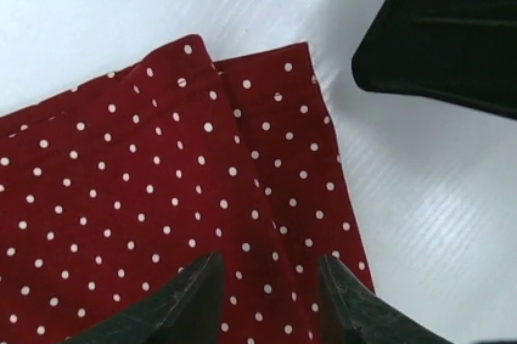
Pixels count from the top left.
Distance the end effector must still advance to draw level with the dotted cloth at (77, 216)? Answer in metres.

0.038 m more.

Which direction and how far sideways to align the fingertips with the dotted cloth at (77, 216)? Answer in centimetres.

I'd say 7.9 cm to the left.

